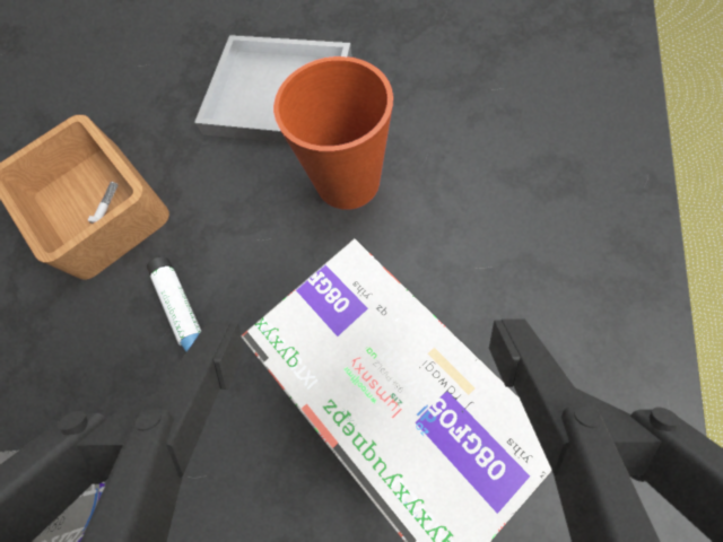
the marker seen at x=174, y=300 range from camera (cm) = 26
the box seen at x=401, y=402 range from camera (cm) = 15
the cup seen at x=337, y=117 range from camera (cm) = 27
